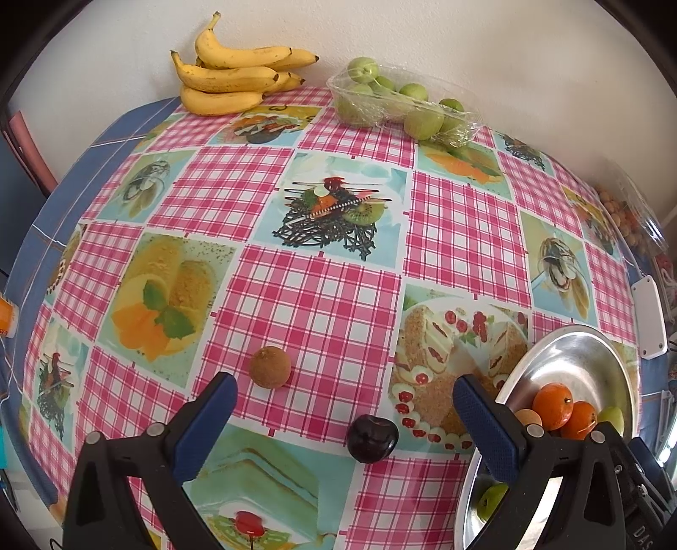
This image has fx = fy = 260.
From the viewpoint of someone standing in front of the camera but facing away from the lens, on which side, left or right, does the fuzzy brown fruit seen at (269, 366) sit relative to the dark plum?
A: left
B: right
A
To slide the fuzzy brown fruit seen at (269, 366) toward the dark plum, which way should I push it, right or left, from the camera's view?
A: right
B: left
A
